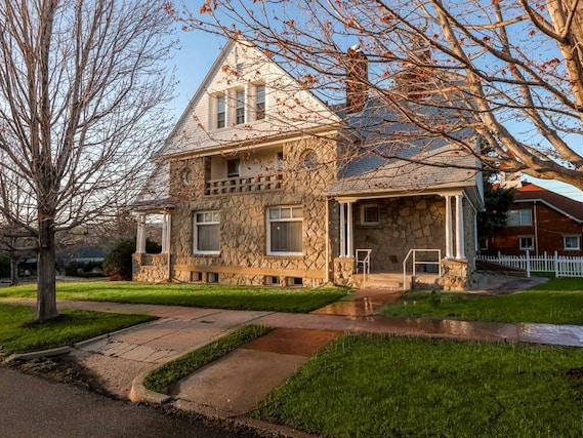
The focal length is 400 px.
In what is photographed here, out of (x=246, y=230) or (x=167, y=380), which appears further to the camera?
(x=246, y=230)

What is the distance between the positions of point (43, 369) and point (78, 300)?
731 centimetres

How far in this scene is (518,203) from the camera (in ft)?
102

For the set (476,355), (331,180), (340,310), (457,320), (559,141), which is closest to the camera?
(559,141)

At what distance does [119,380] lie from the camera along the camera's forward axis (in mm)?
5550

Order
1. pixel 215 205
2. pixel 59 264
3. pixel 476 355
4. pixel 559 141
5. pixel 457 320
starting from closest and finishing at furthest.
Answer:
pixel 559 141, pixel 476 355, pixel 457 320, pixel 215 205, pixel 59 264

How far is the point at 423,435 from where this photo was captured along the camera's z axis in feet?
11.3

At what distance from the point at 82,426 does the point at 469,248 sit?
12.9 m

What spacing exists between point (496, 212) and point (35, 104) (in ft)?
84.1

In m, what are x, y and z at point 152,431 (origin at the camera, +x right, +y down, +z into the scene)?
(-1.36, 2.08, 3.97)

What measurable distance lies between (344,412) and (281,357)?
200 centimetres

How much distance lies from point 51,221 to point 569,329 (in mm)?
9998

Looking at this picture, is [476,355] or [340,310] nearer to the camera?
[476,355]

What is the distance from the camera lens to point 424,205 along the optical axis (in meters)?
14.0

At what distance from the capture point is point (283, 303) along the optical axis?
10.1 meters

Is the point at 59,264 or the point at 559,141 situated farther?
the point at 59,264

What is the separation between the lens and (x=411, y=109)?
4.74m

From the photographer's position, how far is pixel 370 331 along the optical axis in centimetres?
676

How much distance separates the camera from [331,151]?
12.3 meters

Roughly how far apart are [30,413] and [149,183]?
17.6ft

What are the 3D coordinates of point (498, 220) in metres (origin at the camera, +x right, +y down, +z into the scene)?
(13.34, 0.06, 25.99)

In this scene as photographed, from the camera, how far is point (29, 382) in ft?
18.4

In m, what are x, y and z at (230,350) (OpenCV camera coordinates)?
(-0.95, 2.02, 6.24)
